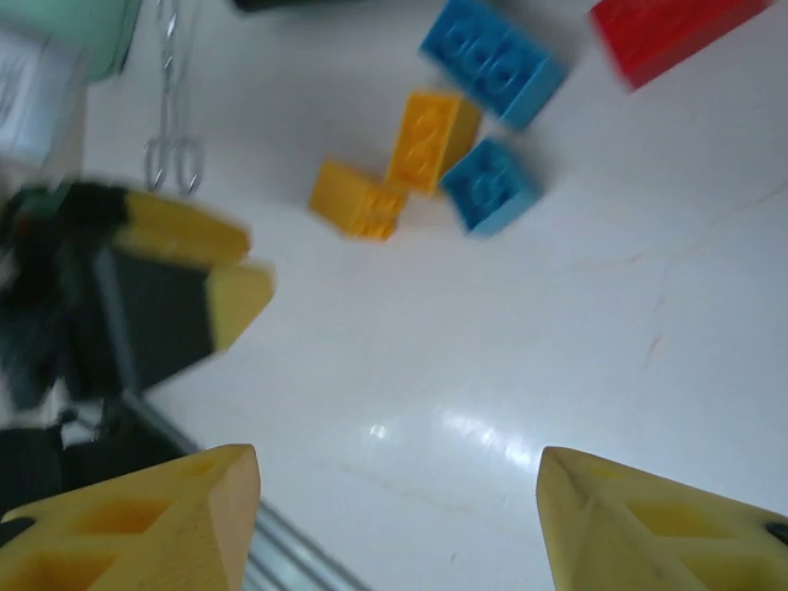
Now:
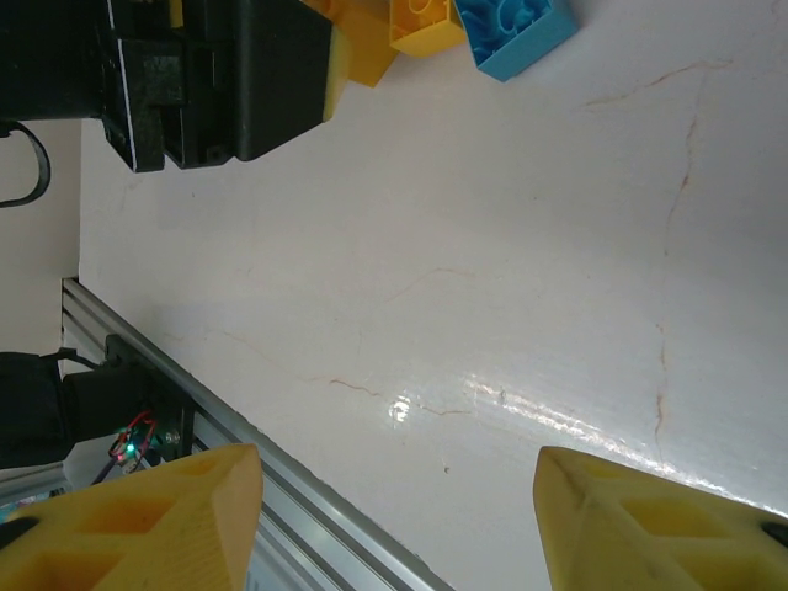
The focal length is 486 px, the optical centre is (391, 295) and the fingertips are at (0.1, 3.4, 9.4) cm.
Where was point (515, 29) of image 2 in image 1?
[490, 204]
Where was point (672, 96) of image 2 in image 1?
[637, 274]
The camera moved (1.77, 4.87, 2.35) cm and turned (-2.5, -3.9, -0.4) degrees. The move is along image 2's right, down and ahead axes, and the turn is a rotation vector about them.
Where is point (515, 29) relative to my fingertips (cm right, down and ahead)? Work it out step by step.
Same point in image 1: (490, 204)
Lens distortion: small
With the camera's turn undone = (490, 204) rotated by (2.5, 3.9, 0.4) degrees = (527, 181)
Shift in y = 181 − 29 = 152 px
Pixels from centre = 181 − 295 = -114 px
Depth = (focal length × move down − pixels from centre × move ahead) ÷ shift = (486 × 4.87 − (-114) × 2.35) ÷ 152 = (2366.82 − (-267.9)) ÷ 152 = 2634.72 ÷ 152 = 17.3 cm
Right of the camera = (x − centre x) × depth ÷ focal length = (515 − 391) × 17.3 ÷ 486 = 4.4 cm
Down from the camera = (y − centre y) × depth ÷ focal length = (29 − 295) × 17.3 ÷ 486 = -9.5 cm
Offset = (right, down, depth) − fingertips = (4.4, -9.5, 17.3) − (0.1, 3.4, 9.4) = (4.3, -12.9, 7.9) cm
Between the fingers? no
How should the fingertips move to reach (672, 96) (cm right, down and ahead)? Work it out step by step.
Same point in image 1: (637, 274)
Lens distortion: small
With the camera's turn undone = (637, 274) rotated by (2.5, 3.9, 0.4) degrees = (681, 253)
Shift in y = 253 − 96 = 157 px
Pixels from centre = 253 − 295 = -42 px
Depth = (focal length × move down − pixels from centre × move ahead) ÷ shift = (486 × 4.87 − (-42) × 2.35) ÷ 157 = (2366.82 − (-98.7)) ÷ 157 = 2465.52 ÷ 157 = 15.7 cm
Right of the camera = (x − centre x) × depth ÷ focal length = (672 − 391) × 15.7 ÷ 486 = 9.1 cm
Down from the camera = (y − centre y) × depth ÷ focal length = (96 − 295) × 15.7 ÷ 486 = -6.4 cm
Offset = (right, down, depth) − fingertips = (9.1, -6.4, 15.7) − (0.1, 3.4, 9.4) = (9.0, -9.8, 6.3) cm
Between the fingers? no
